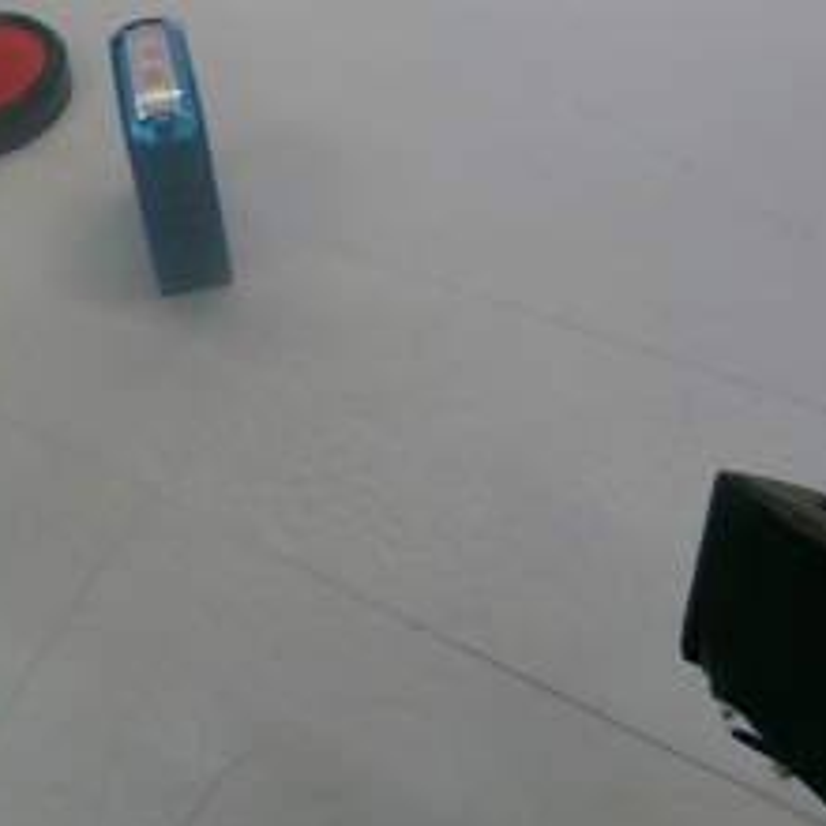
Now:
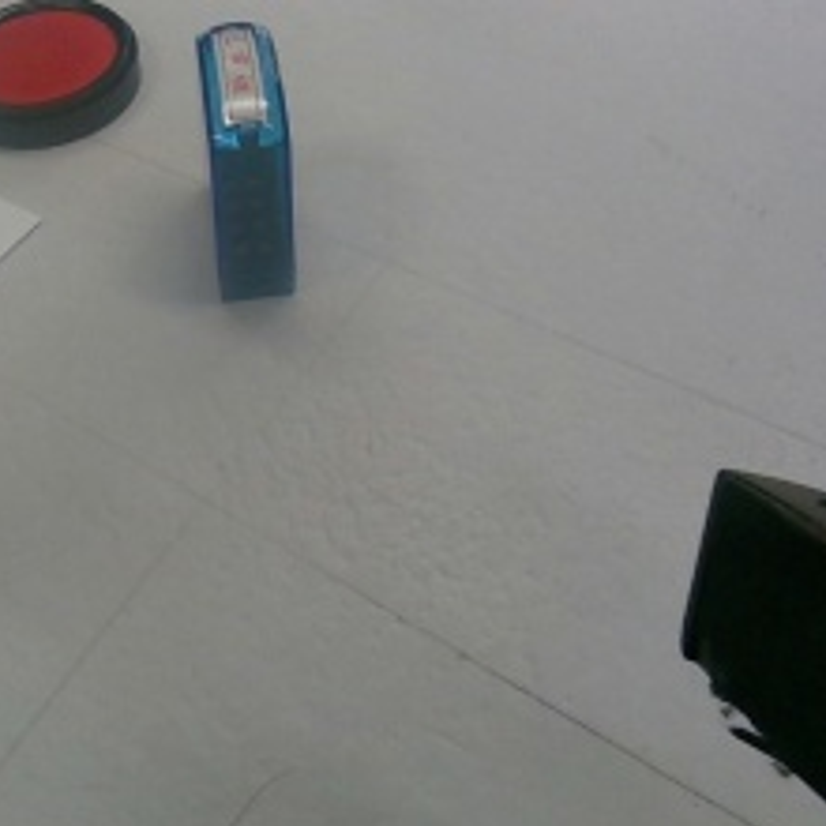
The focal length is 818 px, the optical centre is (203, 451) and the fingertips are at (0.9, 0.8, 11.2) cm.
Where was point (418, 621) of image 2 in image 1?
[370, 595]
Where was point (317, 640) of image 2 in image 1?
[270, 622]
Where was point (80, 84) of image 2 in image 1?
[11, 95]
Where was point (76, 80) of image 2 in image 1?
[7, 92]
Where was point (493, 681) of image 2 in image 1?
[448, 648]
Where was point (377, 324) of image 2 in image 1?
[315, 306]
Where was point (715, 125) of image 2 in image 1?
[641, 85]
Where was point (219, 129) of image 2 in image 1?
[135, 123]
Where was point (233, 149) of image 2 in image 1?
[151, 142]
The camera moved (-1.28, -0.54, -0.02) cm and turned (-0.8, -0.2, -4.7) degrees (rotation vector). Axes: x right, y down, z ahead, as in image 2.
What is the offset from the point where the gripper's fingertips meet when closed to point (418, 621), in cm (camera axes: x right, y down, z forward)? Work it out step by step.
Same point in image 1: (370, 595)
Lens distortion: small
Without the rotation = (370, 595) rotated by (0.8, 0.2, 4.7) degrees = (361, 597)
Parallax in x = 361 - 418 = -57 px
Pixels from centre = 361 - 203 = 158 px
Depth = (focal length * move right - pixels from centre * move ahead) / parallax = (818 * (-1.28) - 158 * (-0.02)) / (-57) = (-1047.04 - (-3.16)) / (-57) = -1043.88 / (-57) = 18.3 cm
Right of the camera = (x - centre x) * depth / focal length = (418 - 203) * 18.3 / 818 = 4.8 cm
Down from the camera = (y - centre y) * depth / focal length = (621 - 451) * 18.3 / 818 = 3.8 cm
From the fingertips = (right, down, depth) - fingertips = (4.8, 3.8, 18.3) - (0.9, 0.8, 11.2) = (3.9, 3.0, 7.1) cm
Between the fingers? no
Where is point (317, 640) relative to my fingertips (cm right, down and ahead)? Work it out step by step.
Same point in image 1: (270, 622)
Lens distortion: small
Without the rotation = (270, 622) rotated by (0.8, 0.2, 4.7) degrees = (259, 615)
Parallax in x = 259 - 317 = -58 px
Pixels from centre = 259 - 203 = 56 px
Depth = (focal length * move right - pixels from centre * move ahead) / parallax = (818 * (-1.28) - 56 * (-0.02)) / (-58) = (-1047.04 - (-1.12)) / (-58) = -1045.92 / (-58) = 18.0 cm
Right of the camera = (x - centre x) * depth / focal length = (317 - 203) * 18.0 / 818 = 2.5 cm
Down from the camera = (y - centre y) * depth / focal length = (640 - 451) * 18.0 / 818 = 4.2 cm
From the fingertips = (right, down, depth) - fingertips = (2.5, 4.2, 18.0) - (0.9, 0.8, 11.2) = (1.6, 3.4, 6.8) cm
Between the fingers? no
